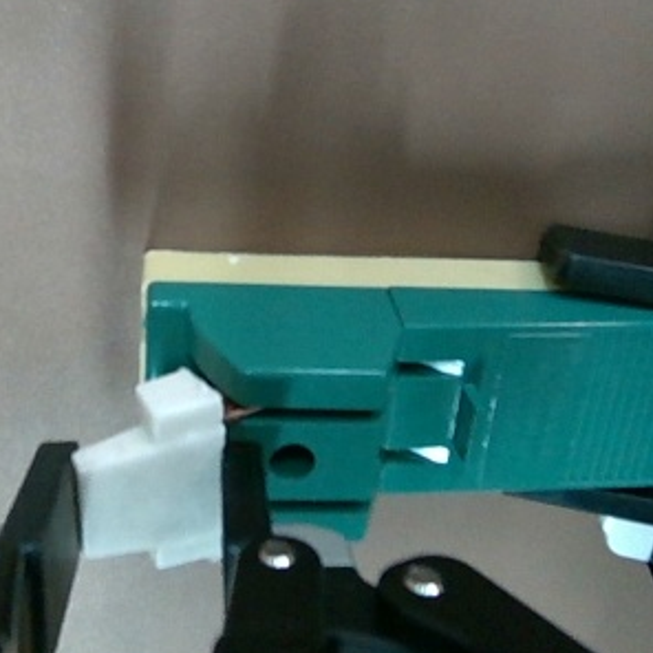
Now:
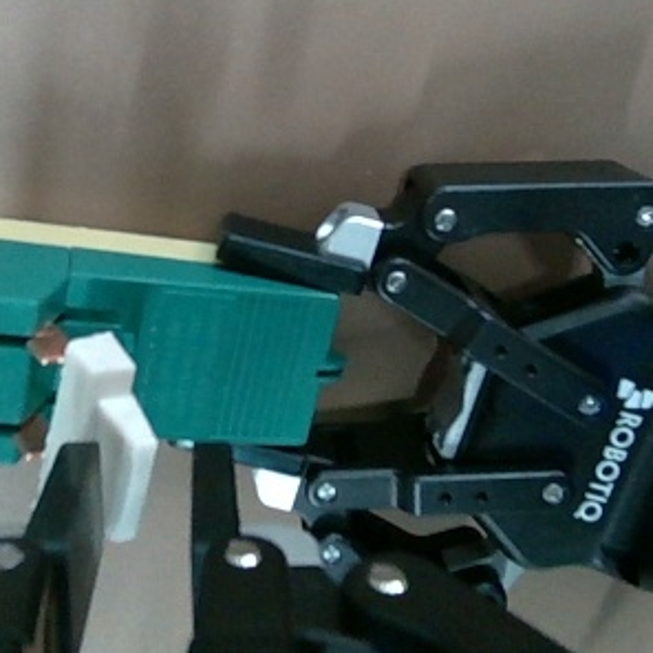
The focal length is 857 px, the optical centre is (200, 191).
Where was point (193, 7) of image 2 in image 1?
out of view
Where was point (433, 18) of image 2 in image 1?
out of view
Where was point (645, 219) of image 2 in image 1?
out of view
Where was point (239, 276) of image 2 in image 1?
[586, 305]
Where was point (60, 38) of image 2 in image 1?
[353, 50]
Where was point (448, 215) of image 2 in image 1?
out of view
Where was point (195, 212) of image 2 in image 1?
[510, 229]
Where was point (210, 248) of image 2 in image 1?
[534, 268]
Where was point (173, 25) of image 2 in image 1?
[481, 19]
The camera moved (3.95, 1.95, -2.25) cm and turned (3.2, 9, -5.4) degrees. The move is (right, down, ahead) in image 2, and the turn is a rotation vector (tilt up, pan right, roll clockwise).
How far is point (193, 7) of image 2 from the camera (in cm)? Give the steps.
In image 1: out of view, so can't triangulate
Estimated depth ≈ 21.0 cm
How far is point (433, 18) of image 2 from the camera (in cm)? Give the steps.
In image 1: out of view, so can't triangulate
Estimated depth ≈ 22.1 cm
